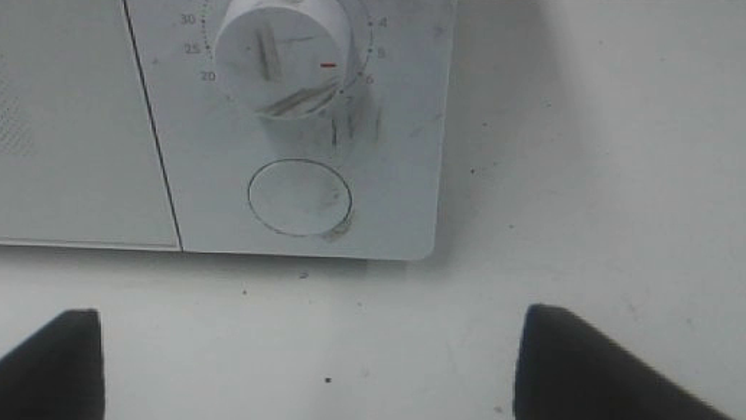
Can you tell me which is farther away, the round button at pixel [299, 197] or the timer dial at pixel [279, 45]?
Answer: round button
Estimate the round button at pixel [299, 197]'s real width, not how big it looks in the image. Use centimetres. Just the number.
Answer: 3.6
